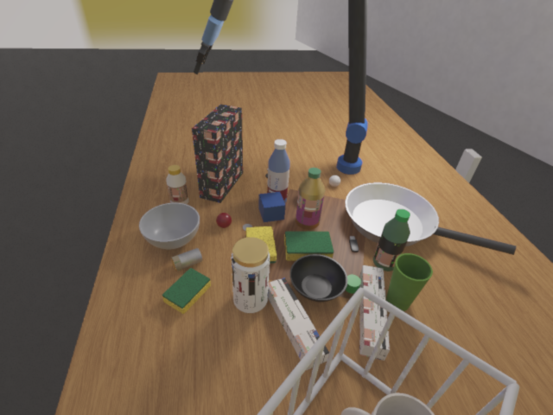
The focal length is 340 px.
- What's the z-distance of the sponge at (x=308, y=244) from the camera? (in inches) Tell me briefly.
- Roughly 31.4 inches.
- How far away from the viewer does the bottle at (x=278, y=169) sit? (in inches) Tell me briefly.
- Depth: 34.5 inches.
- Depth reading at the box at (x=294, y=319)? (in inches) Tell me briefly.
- Maybe 25.2 inches.
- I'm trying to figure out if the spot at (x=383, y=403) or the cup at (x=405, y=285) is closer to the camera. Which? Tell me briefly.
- The spot at (x=383, y=403), by the look of it.
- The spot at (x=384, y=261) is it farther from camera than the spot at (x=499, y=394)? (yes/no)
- yes
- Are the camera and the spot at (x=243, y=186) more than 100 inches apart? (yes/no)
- no
